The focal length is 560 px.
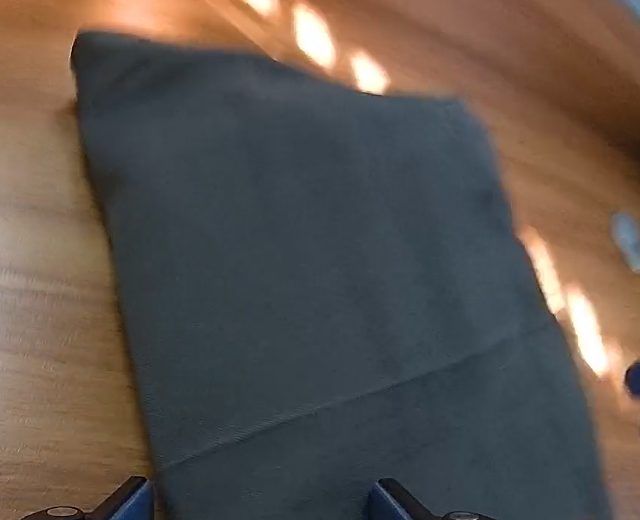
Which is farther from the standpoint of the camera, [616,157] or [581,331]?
[616,157]

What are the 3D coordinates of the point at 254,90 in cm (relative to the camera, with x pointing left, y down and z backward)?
(2.8, -7.6, -24.5)

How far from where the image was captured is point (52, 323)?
0.17 metres

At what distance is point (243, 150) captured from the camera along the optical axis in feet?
0.74

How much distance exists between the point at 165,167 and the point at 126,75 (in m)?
0.05

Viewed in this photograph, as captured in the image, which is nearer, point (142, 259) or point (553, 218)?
point (142, 259)

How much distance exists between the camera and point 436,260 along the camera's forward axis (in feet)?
0.83

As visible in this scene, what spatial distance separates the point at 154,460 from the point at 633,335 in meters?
0.34

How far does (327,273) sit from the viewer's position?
21.2 cm

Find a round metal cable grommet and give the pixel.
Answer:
(632, 242)

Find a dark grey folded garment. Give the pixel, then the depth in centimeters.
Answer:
[316,295], 20.4 centimeters

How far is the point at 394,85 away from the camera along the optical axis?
0.34 m

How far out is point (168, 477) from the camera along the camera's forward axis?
0.16 metres

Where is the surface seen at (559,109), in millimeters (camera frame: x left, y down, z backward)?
(-215, -141, -468)

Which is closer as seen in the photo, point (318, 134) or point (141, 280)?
point (141, 280)

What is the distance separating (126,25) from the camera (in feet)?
0.84

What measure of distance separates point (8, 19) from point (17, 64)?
0.04m

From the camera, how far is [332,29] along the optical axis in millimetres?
343

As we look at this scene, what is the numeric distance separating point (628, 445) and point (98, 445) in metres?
0.30
